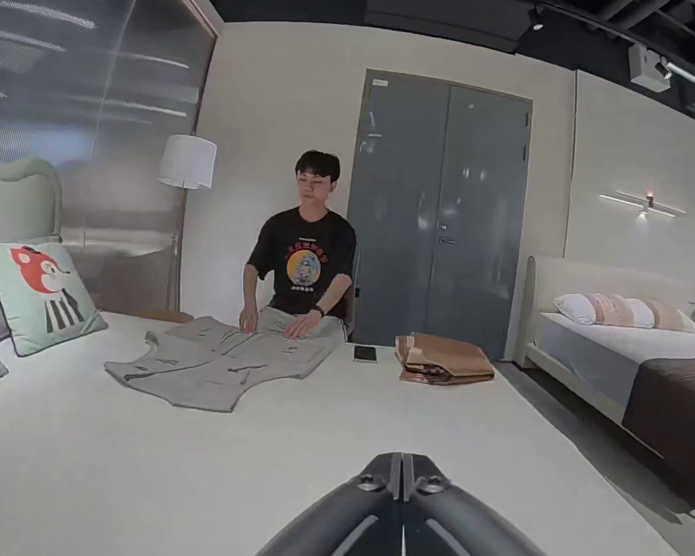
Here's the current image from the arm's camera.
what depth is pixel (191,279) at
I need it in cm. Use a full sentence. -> The depth of pixel (191,279) is 297 cm.
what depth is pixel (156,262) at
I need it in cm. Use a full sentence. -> The depth of pixel (156,262) is 259 cm.
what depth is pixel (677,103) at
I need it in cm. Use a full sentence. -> The depth of pixel (677,103) is 263 cm.
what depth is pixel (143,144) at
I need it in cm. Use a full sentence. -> The depth of pixel (143,144) is 222 cm.
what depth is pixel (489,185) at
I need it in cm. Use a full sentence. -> The depth of pixel (489,185) is 285 cm.
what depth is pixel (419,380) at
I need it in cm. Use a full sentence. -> The depth of pixel (419,380) is 102 cm.
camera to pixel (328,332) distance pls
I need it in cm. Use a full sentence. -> Pixel (328,332) appears at a camera distance of 151 cm.
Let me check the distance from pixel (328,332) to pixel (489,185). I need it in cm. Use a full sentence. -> Measured in 3D, the distance from pixel (328,332) to pixel (489,185) is 208 cm.
